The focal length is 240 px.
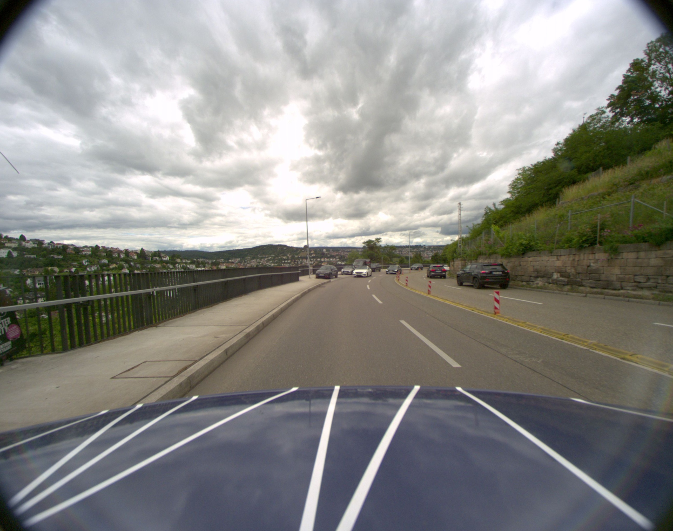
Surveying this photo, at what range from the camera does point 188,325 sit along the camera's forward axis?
20.8ft

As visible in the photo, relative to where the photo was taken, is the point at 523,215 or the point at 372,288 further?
the point at 523,215

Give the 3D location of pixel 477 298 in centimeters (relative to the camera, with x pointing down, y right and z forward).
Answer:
(144, 666, 1127)

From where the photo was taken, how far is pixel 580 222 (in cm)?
1339

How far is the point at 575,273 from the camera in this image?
1096cm

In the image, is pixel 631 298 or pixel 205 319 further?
pixel 631 298

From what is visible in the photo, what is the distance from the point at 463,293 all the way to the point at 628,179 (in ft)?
38.8

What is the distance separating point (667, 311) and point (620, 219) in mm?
5258

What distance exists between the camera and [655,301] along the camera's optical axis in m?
7.99

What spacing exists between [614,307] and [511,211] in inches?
869

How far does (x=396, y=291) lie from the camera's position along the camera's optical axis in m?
14.7

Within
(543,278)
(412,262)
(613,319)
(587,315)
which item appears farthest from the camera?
(412,262)

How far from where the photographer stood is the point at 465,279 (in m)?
16.1

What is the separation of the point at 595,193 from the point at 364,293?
1697 centimetres

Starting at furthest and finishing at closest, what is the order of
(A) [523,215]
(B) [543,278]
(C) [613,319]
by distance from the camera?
1. (A) [523,215]
2. (B) [543,278]
3. (C) [613,319]

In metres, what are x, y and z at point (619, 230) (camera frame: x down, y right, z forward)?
(-1.69, 12.62, 10.59)

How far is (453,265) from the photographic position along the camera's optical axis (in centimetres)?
3056

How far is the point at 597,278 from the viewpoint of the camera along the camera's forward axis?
1001cm

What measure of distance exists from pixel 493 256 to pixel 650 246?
9.60 m

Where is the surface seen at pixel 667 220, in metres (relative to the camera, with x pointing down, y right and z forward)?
(-1.58, 10.97, 7.86)

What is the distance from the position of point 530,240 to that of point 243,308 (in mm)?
16137

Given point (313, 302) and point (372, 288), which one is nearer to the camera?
point (313, 302)

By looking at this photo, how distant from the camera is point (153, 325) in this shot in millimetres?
5888
